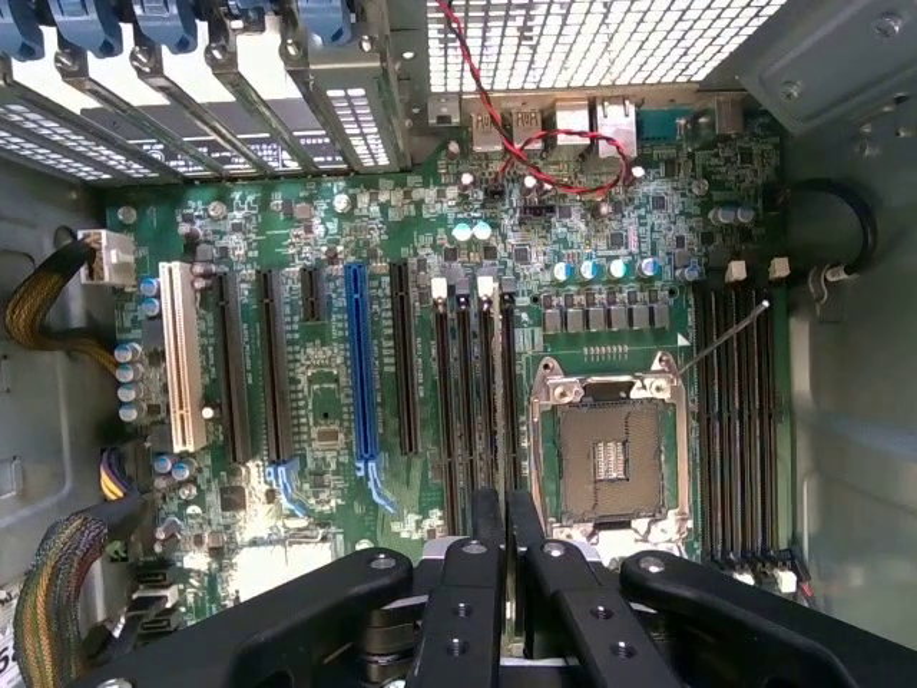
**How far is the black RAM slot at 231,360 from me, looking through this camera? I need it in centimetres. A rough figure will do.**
26 centimetres.

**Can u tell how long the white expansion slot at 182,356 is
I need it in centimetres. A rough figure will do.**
8 centimetres.

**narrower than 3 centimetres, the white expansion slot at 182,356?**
Yes.

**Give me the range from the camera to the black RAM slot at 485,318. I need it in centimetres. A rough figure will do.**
27 centimetres.

